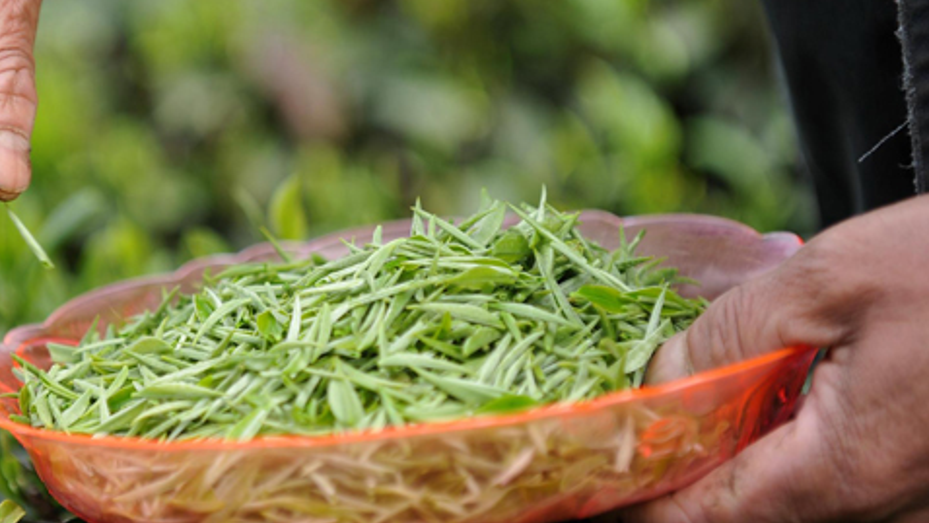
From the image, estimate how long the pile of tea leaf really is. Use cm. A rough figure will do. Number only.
20
